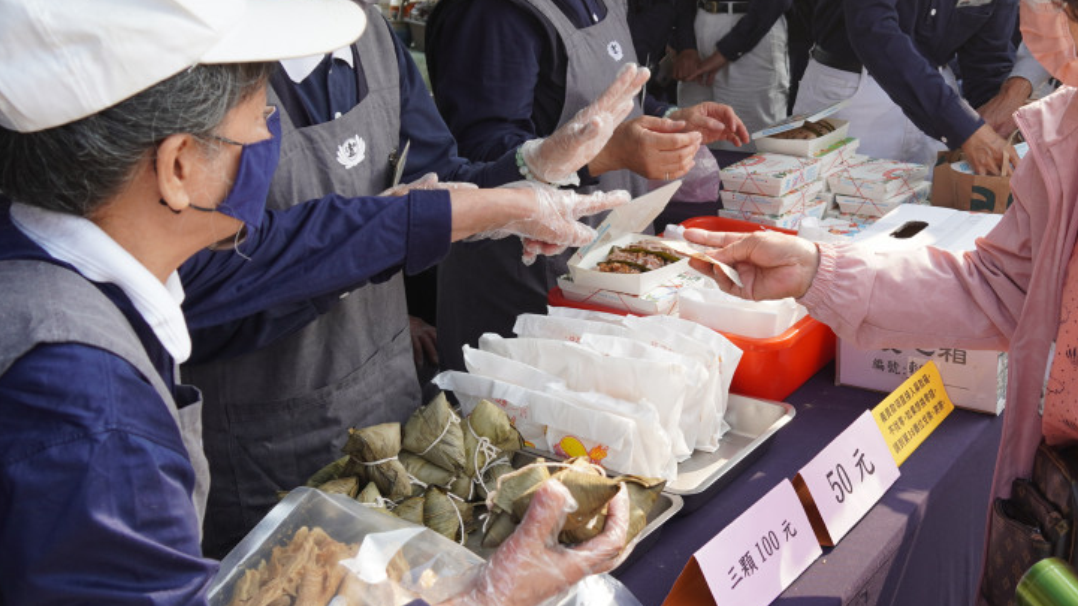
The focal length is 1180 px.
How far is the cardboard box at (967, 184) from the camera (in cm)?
335.4
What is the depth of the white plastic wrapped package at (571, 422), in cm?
192.8
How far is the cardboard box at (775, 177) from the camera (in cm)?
313.7
